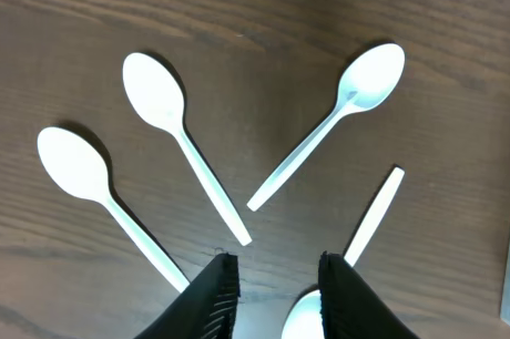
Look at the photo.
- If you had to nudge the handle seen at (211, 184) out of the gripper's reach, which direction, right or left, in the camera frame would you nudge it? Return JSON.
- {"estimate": "left"}
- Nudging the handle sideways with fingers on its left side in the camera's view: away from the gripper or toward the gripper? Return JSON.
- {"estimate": "toward the gripper"}
